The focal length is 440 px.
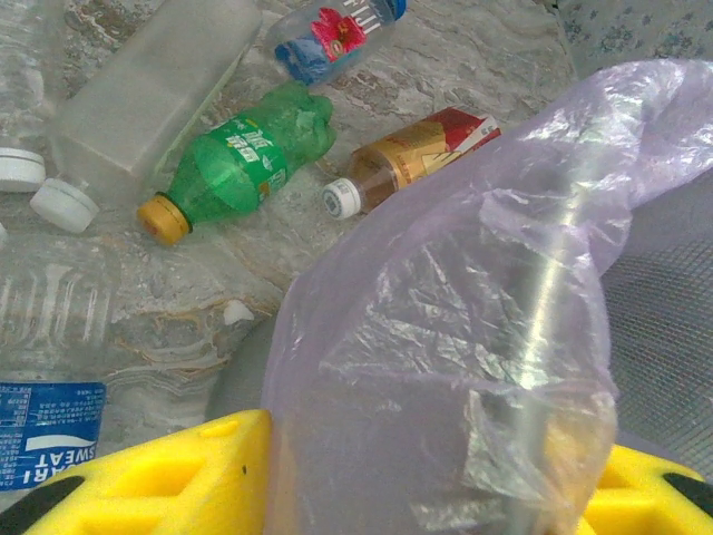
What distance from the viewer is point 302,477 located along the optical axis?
0.067m

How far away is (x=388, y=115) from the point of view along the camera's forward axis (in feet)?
1.448

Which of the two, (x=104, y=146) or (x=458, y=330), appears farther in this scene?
(x=104, y=146)

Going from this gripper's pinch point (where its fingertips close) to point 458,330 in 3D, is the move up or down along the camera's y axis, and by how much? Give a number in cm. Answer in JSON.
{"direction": "up", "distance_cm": 2.6}

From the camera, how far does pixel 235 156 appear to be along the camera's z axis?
0.280 m

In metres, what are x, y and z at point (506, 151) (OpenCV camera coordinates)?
(0.025, -0.020, 0.076)

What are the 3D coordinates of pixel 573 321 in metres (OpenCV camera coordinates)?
(0.029, 0.007, 0.059)

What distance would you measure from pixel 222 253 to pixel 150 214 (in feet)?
0.223

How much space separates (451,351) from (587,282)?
0.85 inches

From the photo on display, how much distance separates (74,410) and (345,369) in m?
0.209

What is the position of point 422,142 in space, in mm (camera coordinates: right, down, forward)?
(51, -105, 364)

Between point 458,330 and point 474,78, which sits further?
point 474,78

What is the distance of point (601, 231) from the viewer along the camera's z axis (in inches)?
2.64

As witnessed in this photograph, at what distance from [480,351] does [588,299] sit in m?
0.017

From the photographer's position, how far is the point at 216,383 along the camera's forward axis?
30.3 centimetres

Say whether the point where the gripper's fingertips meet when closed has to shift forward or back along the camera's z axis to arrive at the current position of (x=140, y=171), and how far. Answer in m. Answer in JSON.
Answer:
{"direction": "forward", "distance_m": 0.164}

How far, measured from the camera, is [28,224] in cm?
26.4

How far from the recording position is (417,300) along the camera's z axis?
6.7 cm

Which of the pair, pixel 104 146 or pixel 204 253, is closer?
pixel 104 146

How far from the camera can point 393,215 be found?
8.8 centimetres

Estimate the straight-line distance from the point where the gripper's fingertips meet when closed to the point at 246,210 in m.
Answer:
0.235

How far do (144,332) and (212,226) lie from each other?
0.291ft

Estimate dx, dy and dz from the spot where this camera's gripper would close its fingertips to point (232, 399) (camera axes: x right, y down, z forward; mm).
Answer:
(-90, 55, 205)

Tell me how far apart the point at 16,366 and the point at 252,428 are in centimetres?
24.7

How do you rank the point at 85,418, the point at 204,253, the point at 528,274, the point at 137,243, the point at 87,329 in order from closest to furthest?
the point at 528,274, the point at 85,418, the point at 87,329, the point at 137,243, the point at 204,253

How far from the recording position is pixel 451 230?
2.72 inches

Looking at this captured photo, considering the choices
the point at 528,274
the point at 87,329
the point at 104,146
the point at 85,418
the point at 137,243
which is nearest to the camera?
the point at 528,274
